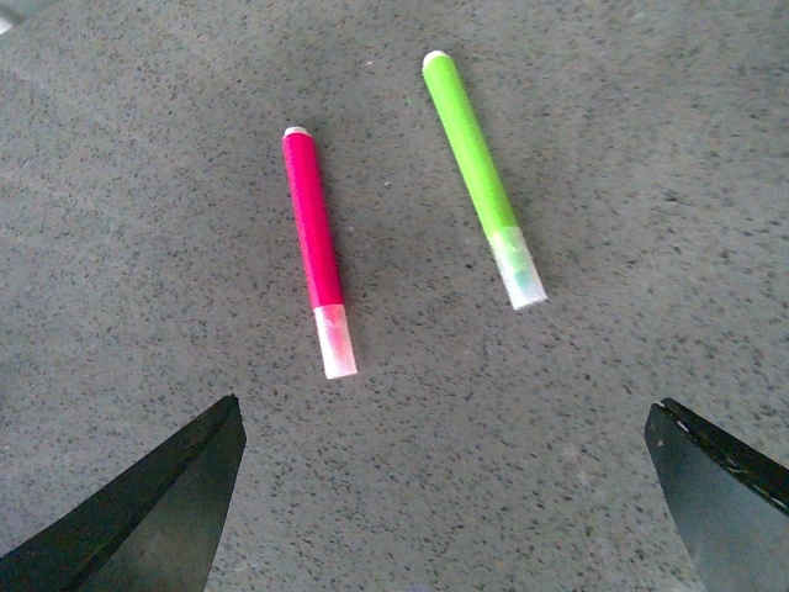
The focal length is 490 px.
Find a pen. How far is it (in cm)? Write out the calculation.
Pixel: (324, 289)
Opposite edges: (294, 128), (341, 376)
Span in the image = √((341 − 294)² + (376 − 128)²) = 252 px
Physical span ≈ 12.9 cm
Depth = focal length × physical span / span in the image = 490 × 12.9 / 252 = 25.1 cm
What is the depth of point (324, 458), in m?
0.244
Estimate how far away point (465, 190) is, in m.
0.235
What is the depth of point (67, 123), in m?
0.317
